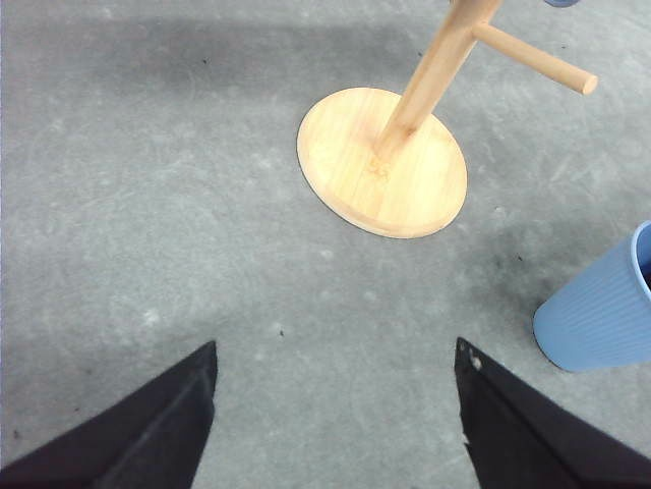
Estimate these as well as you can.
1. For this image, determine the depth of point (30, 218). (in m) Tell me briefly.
Roughly 0.290 m from the viewpoint.
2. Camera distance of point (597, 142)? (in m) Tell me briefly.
Estimated at 0.515 m.
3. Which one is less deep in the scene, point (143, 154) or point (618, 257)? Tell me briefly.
Closer: point (618, 257)
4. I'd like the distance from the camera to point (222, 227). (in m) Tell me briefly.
Somewhere near 0.326 m.
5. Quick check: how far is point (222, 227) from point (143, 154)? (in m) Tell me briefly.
Estimated: 0.080 m.
